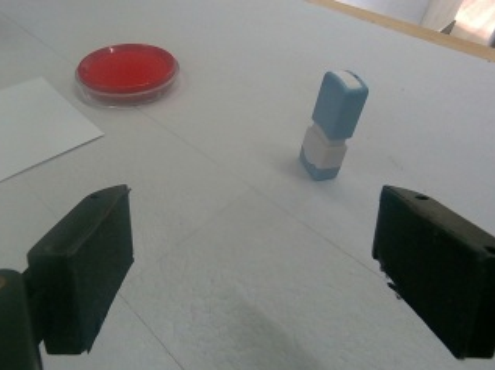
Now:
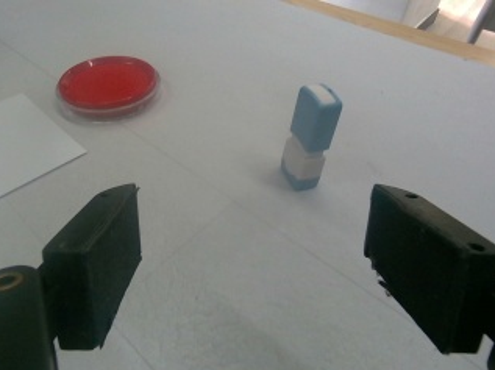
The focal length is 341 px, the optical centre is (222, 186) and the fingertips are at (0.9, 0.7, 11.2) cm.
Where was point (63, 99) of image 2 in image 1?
[82, 82]
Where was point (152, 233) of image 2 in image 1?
[167, 215]
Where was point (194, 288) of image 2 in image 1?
[210, 271]
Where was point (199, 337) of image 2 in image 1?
[214, 320]
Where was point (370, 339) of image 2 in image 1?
[392, 330]
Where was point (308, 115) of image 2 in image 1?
[332, 100]
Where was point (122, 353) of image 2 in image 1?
[135, 331]
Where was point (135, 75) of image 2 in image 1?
[154, 62]
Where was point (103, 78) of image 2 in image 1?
[123, 64]
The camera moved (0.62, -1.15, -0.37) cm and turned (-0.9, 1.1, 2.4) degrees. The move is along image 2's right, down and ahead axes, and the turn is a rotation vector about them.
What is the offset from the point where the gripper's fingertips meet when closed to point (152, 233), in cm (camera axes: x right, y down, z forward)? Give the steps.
Same point in image 1: (167, 215)
Lens distortion: small
Corrected for the turn = (167, 215) rotated by (0.9, -1.1, -2.4) degrees = (161, 212)
Shift in y = 212 − 233 = -21 px
Pixels from centre = 212 − 186 = 26 px
Depth = (focal length × move down − pixels from centre × move ahead) / shift = (341 × (-1.15) − 26 × (-0.37)) / (-21) = (-392.15 − (-9.62)) / (-21) = -382.53 / (-21) = 18.2 cm
Right of the camera = (x − centre x) × depth / focal length = (152 − 222) × 18.2 / 341 = -3.7 cm
Down from the camera = (y − centre y) × depth / focal length = (233 − 186) × 18.2 / 341 = 2.5 cm
Offset = (right, down, depth) − fingertips = (-3.7, 2.5, 18.2) − (0.9, 0.7, 11.2) = (-4.6, 1.8, 7.0) cm
If I closed now, would that point be between the fingertips? no
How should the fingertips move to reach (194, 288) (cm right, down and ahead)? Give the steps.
Same point in image 1: (210, 271)
Lens distortion: small
Corrected for the turn = (210, 271) rotated by (0.9, -1.1, -2.4) degrees = (207, 266)
Shift in y = 266 − 288 = -22 px
Pixels from centre = 266 − 186 = 80 px
Depth = (focal length × move down − pixels from centre × move ahead) / shift = (341 × (-1.15) − 80 × (-0.37)) / (-22) = (-392.15 − (-29.6)) / (-22) = -362.55 / (-22) = 16.5 cm
Right of the camera = (x − centre x) × depth / focal length = (194 − 222) × 16.5 / 341 = -1.4 cm
Down from the camera = (y − centre y) × depth / focal length = (288 − 186) × 16.5 / 341 = 4.9 cm
Offset = (right, down, depth) − fingertips = (-1.4, 4.9, 16.5) − (0.9, 0.7, 11.2) = (-2.3, 4.2, 5.3) cm
If I closed now, would that point be between the fingertips? no
